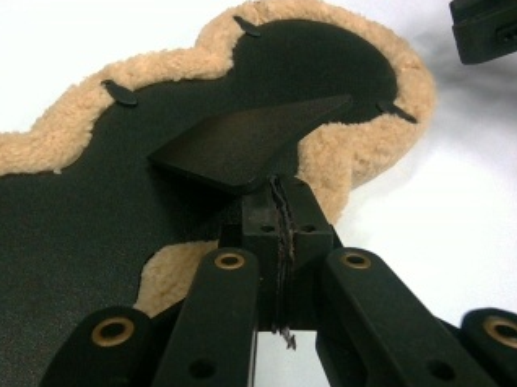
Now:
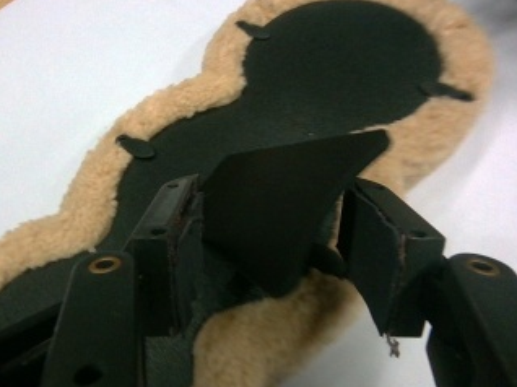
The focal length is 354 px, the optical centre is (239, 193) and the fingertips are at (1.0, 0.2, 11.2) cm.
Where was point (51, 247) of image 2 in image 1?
[15, 160]
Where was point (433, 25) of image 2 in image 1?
[395, 61]
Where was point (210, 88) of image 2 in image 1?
[200, 61]
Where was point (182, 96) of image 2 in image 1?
[173, 61]
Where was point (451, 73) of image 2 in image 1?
[402, 99]
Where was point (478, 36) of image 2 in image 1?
[428, 77]
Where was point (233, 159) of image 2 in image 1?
[209, 121]
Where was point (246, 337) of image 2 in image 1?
[194, 265]
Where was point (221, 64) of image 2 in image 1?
[214, 44]
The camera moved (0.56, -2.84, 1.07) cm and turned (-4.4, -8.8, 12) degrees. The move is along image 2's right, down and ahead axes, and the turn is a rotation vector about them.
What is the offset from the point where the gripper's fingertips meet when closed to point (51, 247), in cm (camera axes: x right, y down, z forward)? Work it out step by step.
Same point in image 1: (15, 160)
Lens distortion: small
With the camera's turn undone = (15, 160) rotated by (4.4, 8.8, -12) degrees = (79, 175)
Disparity in y = 175 − 247 = -72 px
Pixels from centre = 175 − 193 = -18 px
Depth = (focal length × move down − pixels from centre × move ahead) ÷ disparity = (354 × (-2.84) − (-18) × 1.07) ÷ (-72) = (-1005.36 − (-19.26)) ÷ (-72) = -986.1 ÷ (-72) = 13.7 cm
Right of the camera = (x − centre x) × depth ÷ focal length = (51 − 239) × 13.7 ÷ 354 = -7.3 cm
Down from the camera = (y − centre y) × depth ÷ focal length = (247 − 193) × 13.7 ÷ 354 = 2.1 cm
From the fingertips = (right, down, depth) − fingertips = (-7.3, 2.1, 13.7) − (1.0, 0.2, 11.2) = (-8.3, 1.9, 2.5) cm
Would closing now pinch that exact spot? no
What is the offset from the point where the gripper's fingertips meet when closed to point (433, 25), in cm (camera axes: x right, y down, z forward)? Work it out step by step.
Same point in image 1: (395, 61)
Lens distortion: small
With the camera's turn undone = (395, 61) rotated by (4.4, 8.8, -12) degrees = (433, -23)
Disparity in y = -23 − 25 = -48 px
Pixels from centre = -23 − 193 = -216 px
Depth = (focal length × move down − pixels from centre × move ahead) ÷ disparity = (354 × (-2.84) − (-216) × 1.07) ÷ (-48) = (-1005.36 − (-231.12)) ÷ (-48) = -774.24 ÷ (-48) = 16.1 cm
Right of the camera ≈ 8.9 cm
Down from the camera ≈ -7.8 cm
From the fingertips = (right, down, depth) − fingertips = (8.9, -7.8, 16.1) − (1.0, 0.2, 11.2) = (7.9, -8.0, 4.9) cm
Would closing now pinch that exact spot? no
